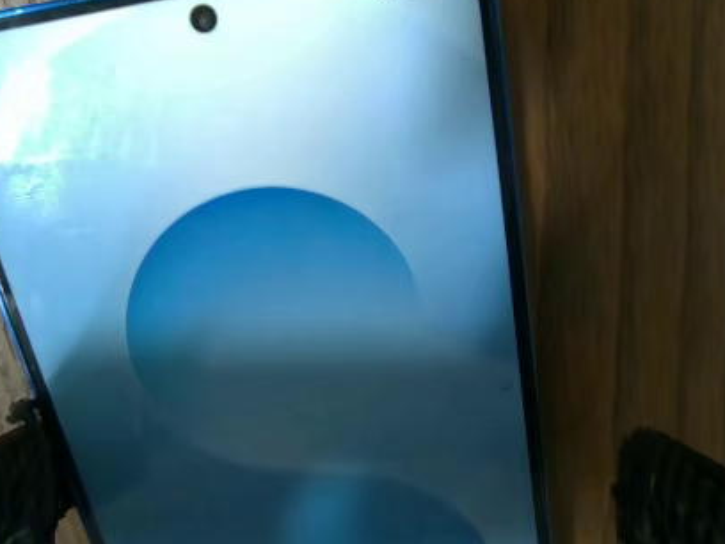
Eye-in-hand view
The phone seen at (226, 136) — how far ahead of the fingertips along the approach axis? 0.6 cm
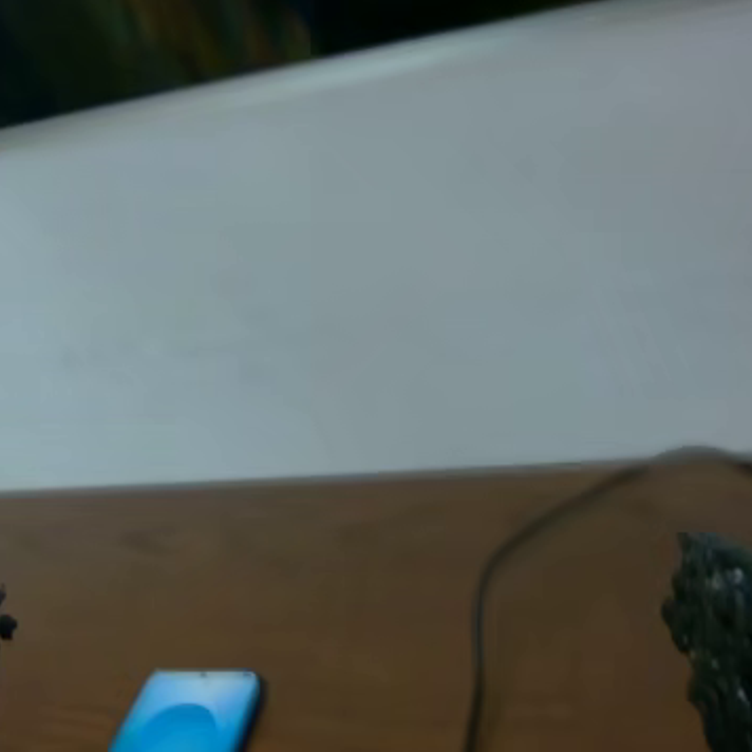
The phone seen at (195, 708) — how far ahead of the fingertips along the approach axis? 20.0 cm
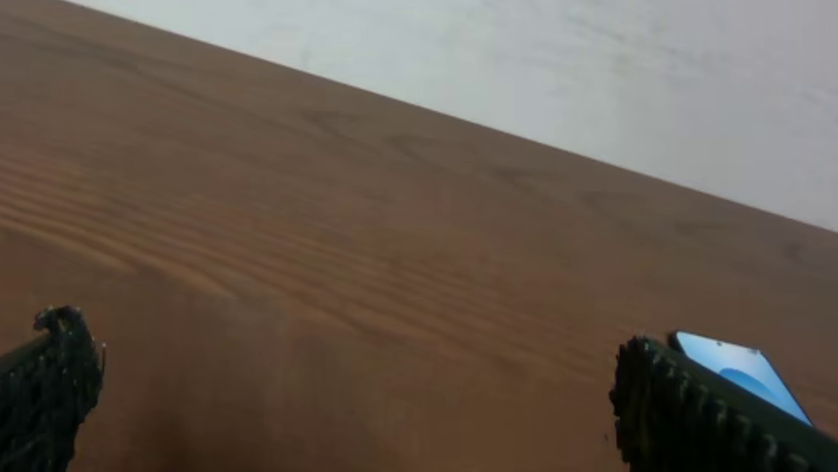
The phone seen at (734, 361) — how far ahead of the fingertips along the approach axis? 21.3 cm
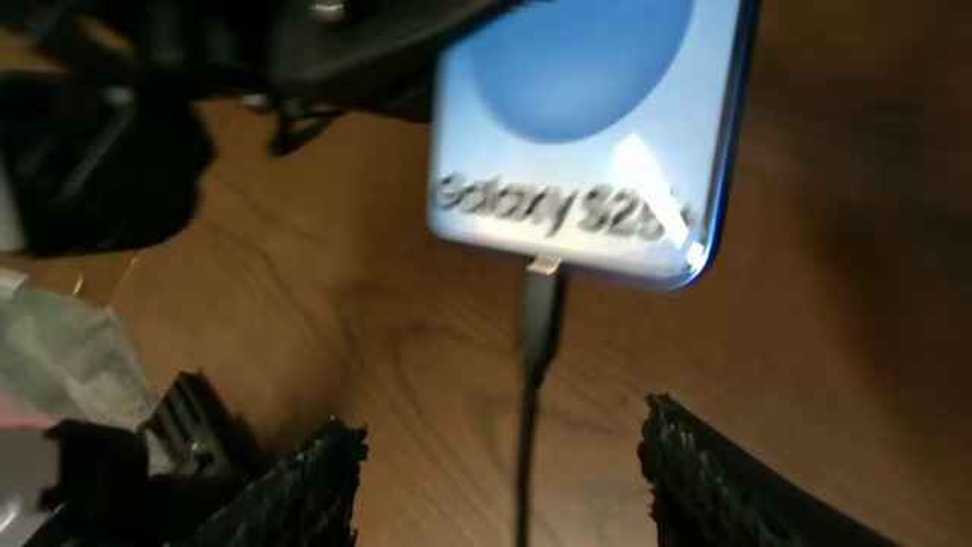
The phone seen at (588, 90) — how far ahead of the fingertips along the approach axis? 3.7 cm
